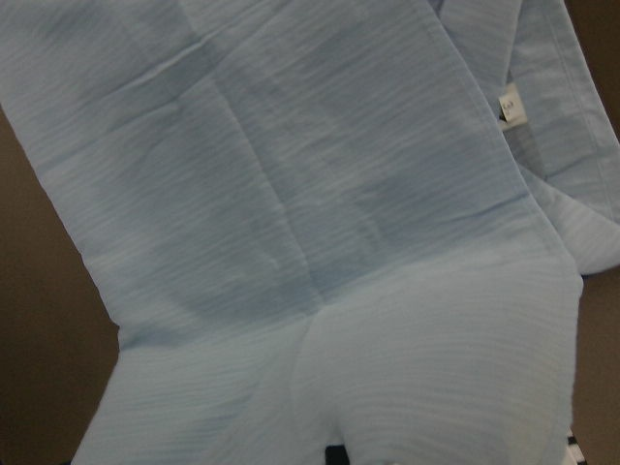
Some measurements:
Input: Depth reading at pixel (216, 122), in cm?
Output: approx. 33.0 centimetres
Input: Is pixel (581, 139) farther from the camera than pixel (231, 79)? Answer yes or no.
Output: no
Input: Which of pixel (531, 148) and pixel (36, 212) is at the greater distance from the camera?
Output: pixel (36, 212)
